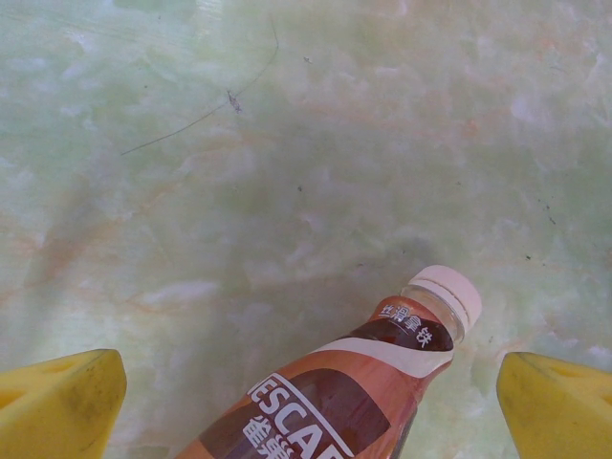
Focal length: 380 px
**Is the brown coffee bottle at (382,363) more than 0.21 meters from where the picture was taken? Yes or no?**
No.

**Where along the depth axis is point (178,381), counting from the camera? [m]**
Depth: 0.151 meters.

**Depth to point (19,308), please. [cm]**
That's 13.9 centimeters.

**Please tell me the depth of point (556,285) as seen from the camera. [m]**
0.214 meters from the camera.

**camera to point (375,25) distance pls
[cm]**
About 20.3 centimeters.

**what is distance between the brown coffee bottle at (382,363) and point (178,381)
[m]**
Estimated: 0.082 meters.

